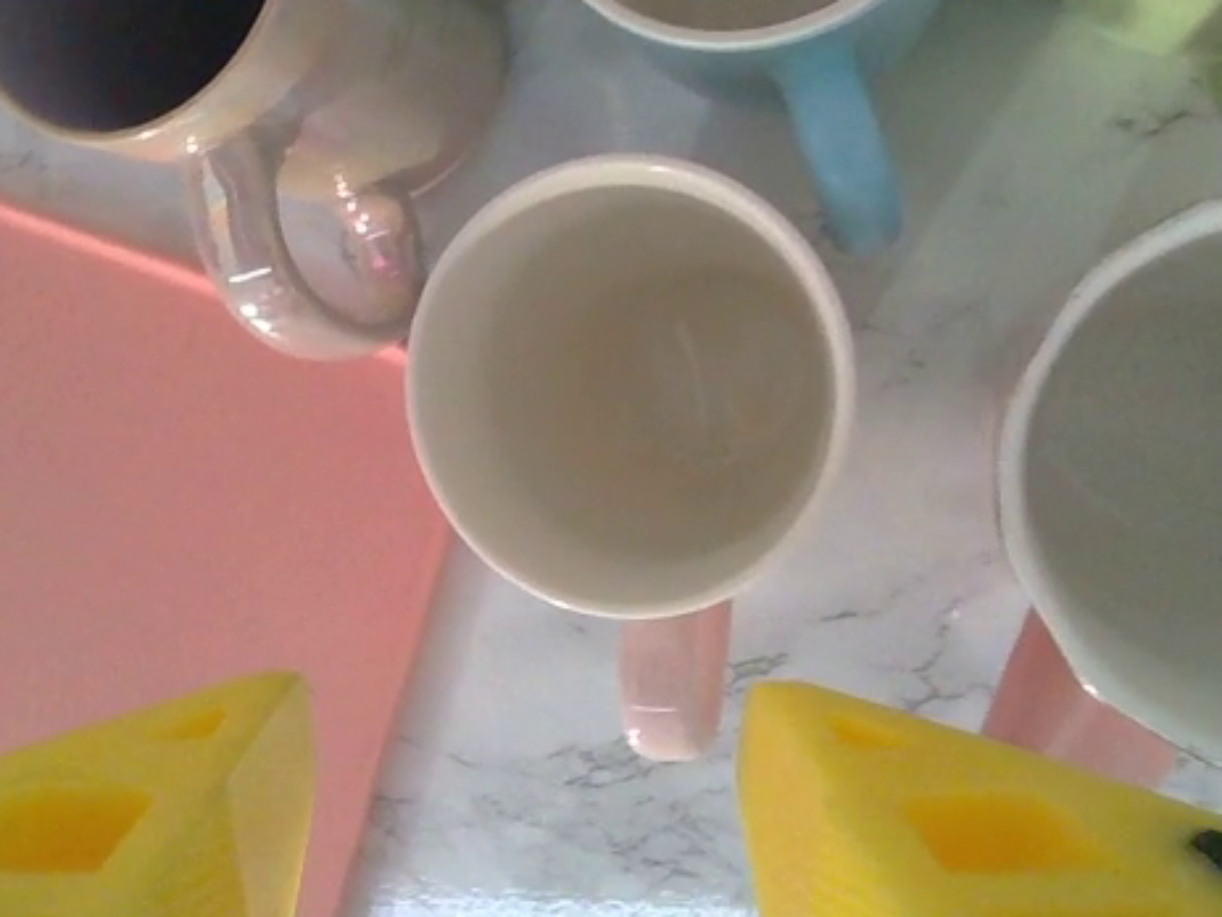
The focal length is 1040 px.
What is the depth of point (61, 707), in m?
0.34
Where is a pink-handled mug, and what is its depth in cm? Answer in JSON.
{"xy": [628, 386], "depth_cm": 27.8}
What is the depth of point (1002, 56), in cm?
25.6
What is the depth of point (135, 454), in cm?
33.6
